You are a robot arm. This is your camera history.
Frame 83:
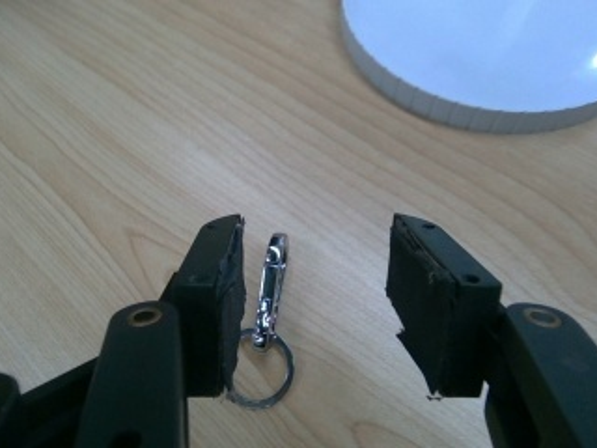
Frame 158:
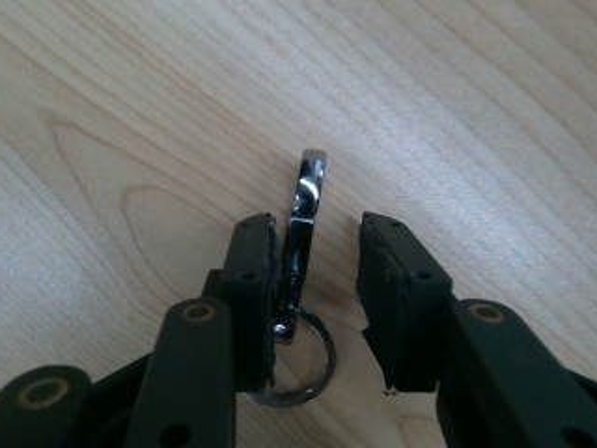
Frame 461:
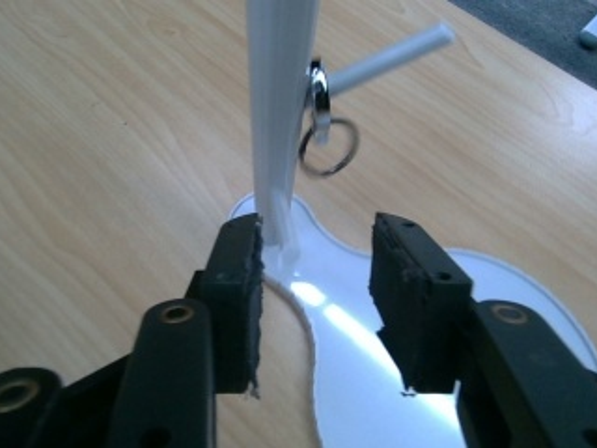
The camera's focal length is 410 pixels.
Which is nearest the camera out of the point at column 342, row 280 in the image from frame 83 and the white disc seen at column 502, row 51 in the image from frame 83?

the point at column 342, row 280 in the image from frame 83

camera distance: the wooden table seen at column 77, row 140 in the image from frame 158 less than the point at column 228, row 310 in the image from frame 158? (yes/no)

no

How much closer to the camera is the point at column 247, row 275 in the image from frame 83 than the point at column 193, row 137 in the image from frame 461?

0.117 meters

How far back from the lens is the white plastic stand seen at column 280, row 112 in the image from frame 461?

approximately 0.143 meters

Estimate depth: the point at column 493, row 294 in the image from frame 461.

approximately 0.253 meters

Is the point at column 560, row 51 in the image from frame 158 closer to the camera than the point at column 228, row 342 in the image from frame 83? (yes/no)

no

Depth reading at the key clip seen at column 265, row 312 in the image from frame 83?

approximately 0.158 meters

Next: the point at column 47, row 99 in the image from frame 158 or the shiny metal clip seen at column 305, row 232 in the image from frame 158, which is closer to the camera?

the shiny metal clip seen at column 305, row 232 in the image from frame 158

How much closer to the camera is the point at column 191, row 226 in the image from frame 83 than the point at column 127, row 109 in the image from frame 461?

0.112 meters

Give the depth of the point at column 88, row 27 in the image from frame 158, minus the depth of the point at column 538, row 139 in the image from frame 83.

-0.094 meters

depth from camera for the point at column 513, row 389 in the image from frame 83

approximately 0.066 meters

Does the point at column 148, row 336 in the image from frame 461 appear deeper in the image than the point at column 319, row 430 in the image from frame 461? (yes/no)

no

